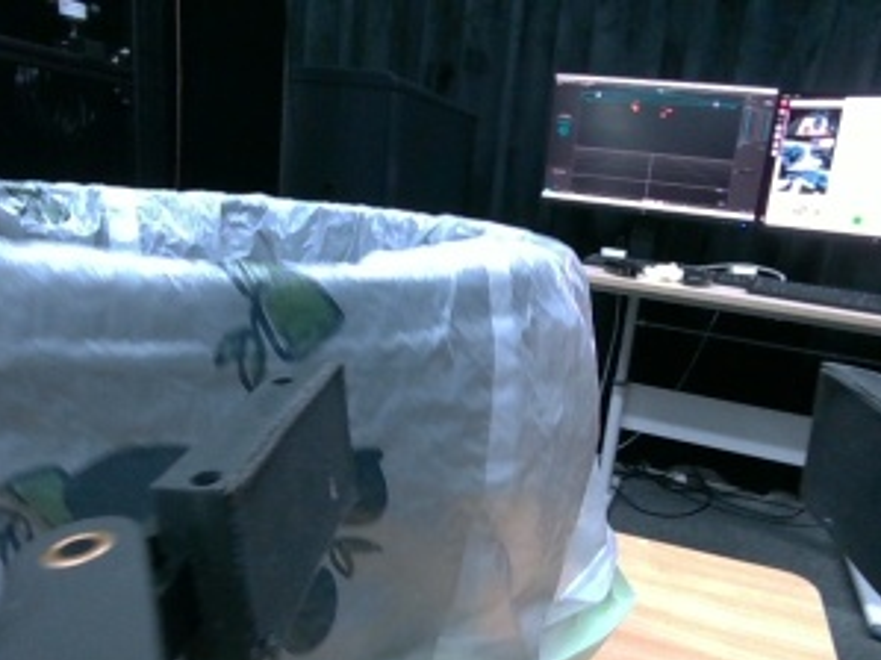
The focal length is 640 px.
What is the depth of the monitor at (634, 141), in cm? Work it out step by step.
Actual span ≈ 60.1 cm
Endpoints: (548, 132), (768, 157)
Span in the image = √((768 − 548)² + (157 − 132)²) = 221 px
Depth = focal length × actual span / span in the image = 640 × 60.1 / 221 = 174.0 cm
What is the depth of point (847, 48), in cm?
176.9
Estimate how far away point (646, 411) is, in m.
1.91
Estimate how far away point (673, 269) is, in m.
1.53
